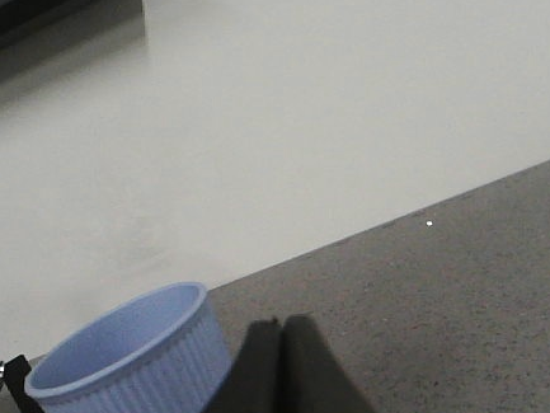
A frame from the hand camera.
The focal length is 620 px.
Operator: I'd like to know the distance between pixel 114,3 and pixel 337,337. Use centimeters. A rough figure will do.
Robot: 37 centimeters.
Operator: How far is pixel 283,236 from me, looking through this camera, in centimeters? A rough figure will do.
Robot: 62 centimeters.
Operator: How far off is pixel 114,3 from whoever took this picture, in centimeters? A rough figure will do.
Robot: 58 centimeters.
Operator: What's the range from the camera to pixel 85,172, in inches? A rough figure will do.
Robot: 25 inches.
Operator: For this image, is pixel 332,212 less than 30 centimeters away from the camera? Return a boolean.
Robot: False
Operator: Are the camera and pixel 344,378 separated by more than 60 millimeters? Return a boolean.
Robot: True
